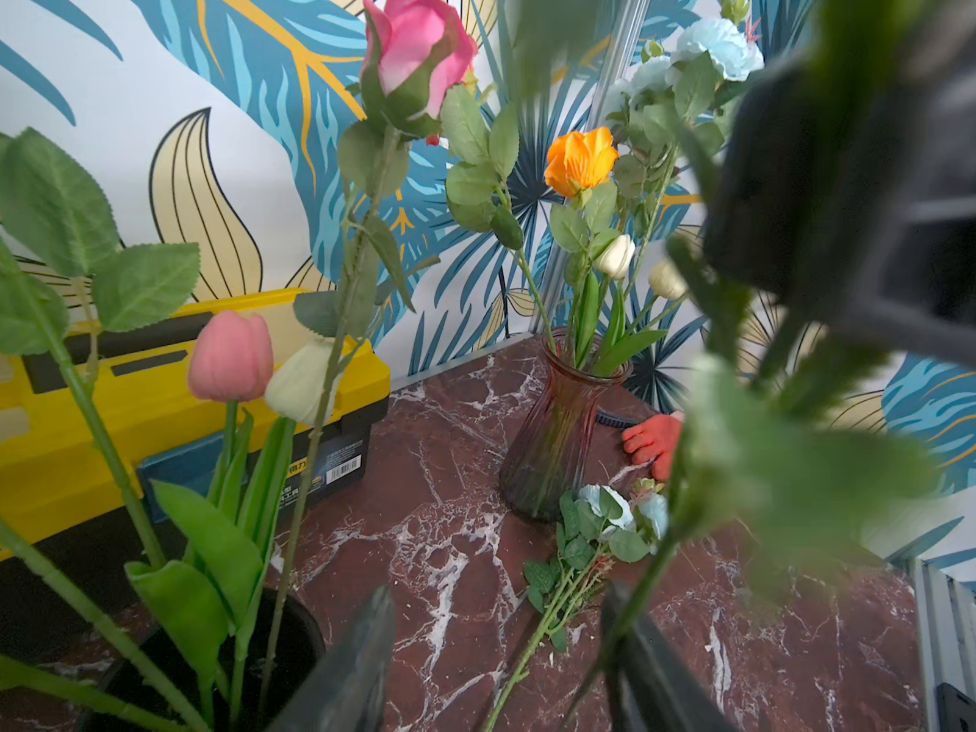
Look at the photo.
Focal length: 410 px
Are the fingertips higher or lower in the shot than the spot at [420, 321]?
lower
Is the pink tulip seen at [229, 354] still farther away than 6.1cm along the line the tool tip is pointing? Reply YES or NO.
YES
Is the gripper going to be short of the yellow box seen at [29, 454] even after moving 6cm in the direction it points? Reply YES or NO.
YES
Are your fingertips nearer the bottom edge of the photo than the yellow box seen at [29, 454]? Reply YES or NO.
YES
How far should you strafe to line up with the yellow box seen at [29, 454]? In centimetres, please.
left: 27.9cm
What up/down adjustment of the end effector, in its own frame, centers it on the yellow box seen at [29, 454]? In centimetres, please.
down: 6.7cm
